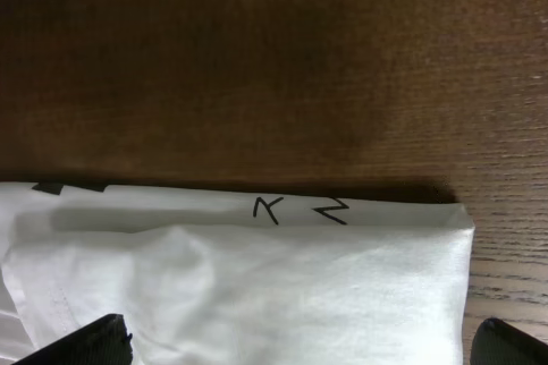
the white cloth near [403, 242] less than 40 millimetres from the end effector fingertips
no
